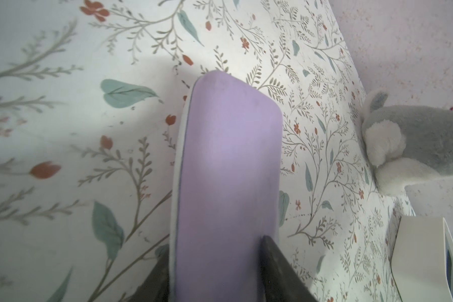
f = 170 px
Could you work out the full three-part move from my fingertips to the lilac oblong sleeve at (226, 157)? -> 0.0 cm to the left, 4.5 cm up and 1.5 cm forward
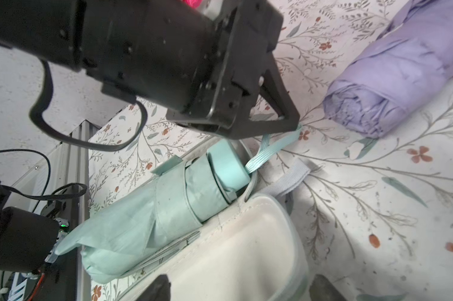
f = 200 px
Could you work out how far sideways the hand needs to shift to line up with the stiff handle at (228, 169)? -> 1.0 cm to the left
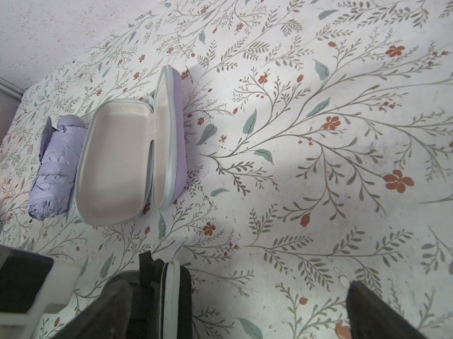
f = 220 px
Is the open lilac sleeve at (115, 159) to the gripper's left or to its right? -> left
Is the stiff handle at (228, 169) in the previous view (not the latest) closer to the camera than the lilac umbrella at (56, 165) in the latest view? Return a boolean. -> true
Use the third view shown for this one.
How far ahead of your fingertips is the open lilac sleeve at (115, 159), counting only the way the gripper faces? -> 22.5 cm
